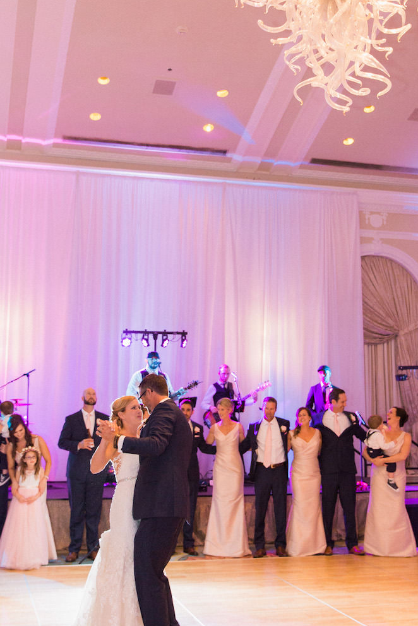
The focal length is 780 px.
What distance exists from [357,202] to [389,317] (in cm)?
178

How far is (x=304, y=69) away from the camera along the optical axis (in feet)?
29.5

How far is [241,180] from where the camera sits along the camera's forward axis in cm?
1107

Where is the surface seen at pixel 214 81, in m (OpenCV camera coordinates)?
(0.07, -2.84, 9.36)

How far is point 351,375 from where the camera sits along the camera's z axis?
1102cm

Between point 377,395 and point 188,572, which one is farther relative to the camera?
point 377,395

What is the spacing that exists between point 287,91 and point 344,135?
138 centimetres

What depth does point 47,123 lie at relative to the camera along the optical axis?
9.72 metres

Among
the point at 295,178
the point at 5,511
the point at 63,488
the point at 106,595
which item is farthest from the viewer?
the point at 295,178

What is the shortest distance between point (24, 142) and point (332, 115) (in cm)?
406

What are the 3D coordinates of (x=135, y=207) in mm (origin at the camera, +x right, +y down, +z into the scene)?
(-1016, -1461, 10660)

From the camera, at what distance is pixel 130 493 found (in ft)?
14.6

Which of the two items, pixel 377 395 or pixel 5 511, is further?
pixel 377 395

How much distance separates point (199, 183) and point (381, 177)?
279 cm

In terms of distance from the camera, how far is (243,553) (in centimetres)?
805

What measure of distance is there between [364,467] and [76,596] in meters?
4.98

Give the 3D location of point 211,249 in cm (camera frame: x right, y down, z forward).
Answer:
(3, -89, 1082)

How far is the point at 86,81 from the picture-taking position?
9.15 metres

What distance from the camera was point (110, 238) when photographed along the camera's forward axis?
10.5 meters

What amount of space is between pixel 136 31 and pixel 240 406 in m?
4.66

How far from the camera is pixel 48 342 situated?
32.8ft

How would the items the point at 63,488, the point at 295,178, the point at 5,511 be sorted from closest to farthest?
1. the point at 5,511
2. the point at 63,488
3. the point at 295,178
